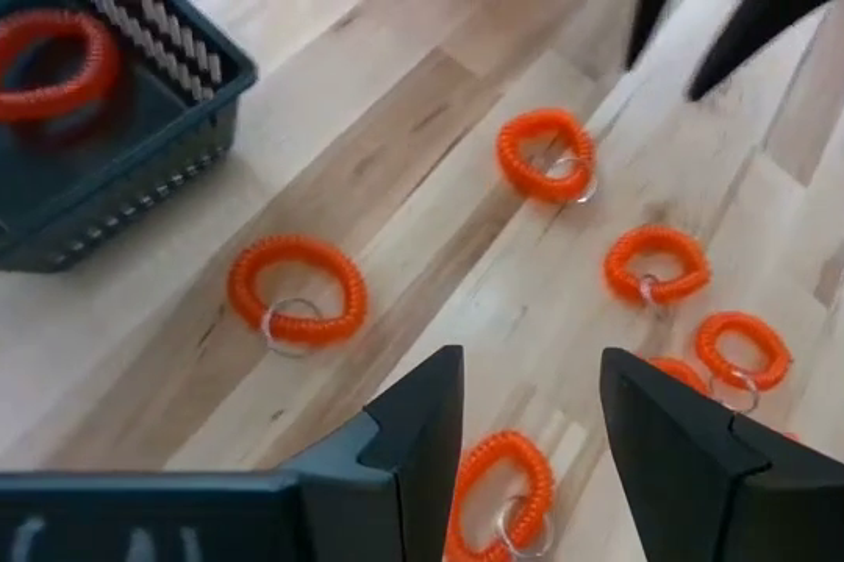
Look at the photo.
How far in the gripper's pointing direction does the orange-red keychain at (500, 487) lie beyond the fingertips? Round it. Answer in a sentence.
Moving straight along its axis, the tool tip reaches the level of the orange-red keychain at (500, 487) after 8 cm.
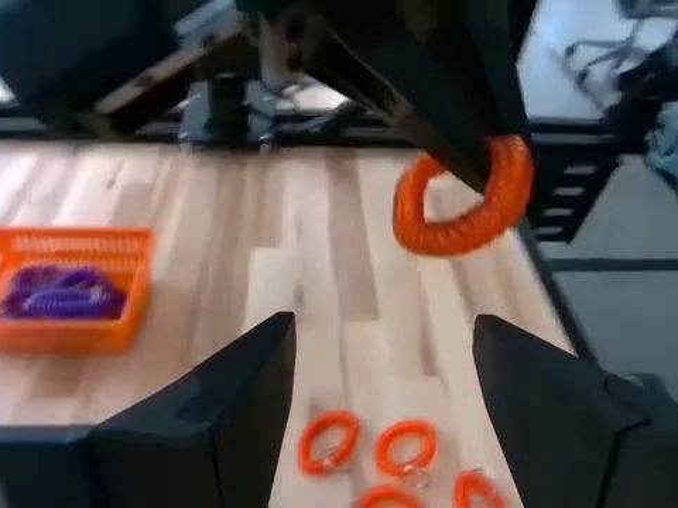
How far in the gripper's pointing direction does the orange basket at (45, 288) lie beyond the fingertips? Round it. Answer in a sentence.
Moving straight along its axis, the tool tip reaches the level of the orange basket at (45, 288) after 27 cm.
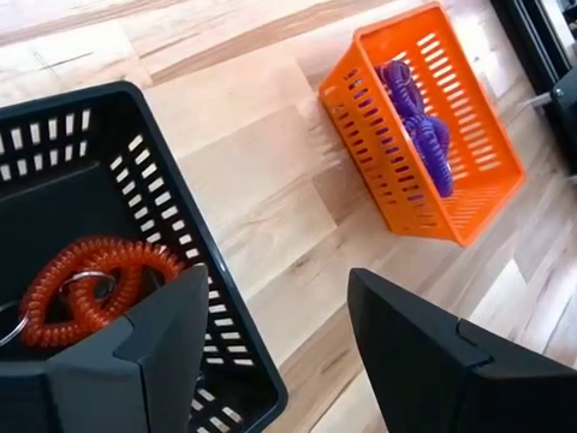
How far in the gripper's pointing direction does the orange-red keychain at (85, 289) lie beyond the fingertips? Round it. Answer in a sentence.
Moving straight along its axis, the tool tip reaches the level of the orange-red keychain at (85, 289) after 6 cm.
